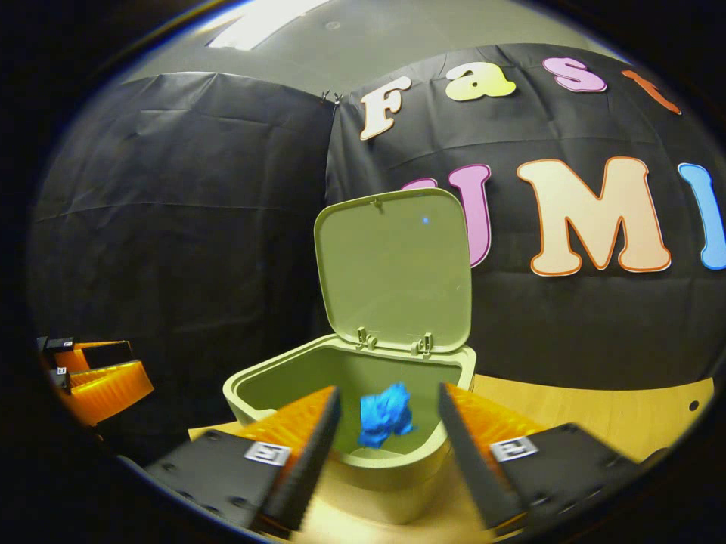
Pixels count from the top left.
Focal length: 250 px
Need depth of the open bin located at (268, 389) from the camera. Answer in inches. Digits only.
9.4
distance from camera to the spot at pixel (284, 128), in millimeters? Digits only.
780
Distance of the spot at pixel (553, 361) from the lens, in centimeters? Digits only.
41.3
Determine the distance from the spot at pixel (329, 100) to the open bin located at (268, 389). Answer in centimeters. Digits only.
133.9
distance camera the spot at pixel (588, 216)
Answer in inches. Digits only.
13.4
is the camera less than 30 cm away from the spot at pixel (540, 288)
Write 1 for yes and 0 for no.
0
